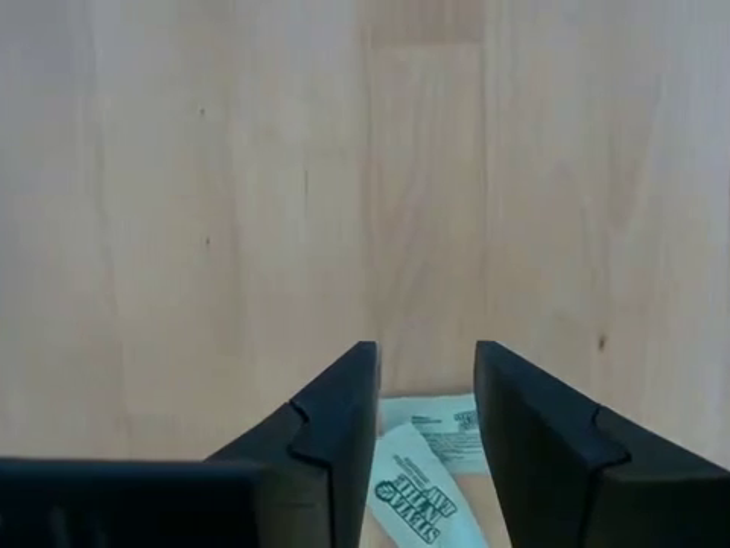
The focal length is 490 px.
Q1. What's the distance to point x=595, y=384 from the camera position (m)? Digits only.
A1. 0.192

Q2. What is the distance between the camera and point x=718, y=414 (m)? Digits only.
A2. 0.194

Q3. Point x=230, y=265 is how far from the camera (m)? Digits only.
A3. 0.185

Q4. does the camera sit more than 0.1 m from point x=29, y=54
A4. yes

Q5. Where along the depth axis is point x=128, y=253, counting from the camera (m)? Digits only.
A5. 0.183

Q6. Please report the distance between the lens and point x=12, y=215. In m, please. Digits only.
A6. 0.181

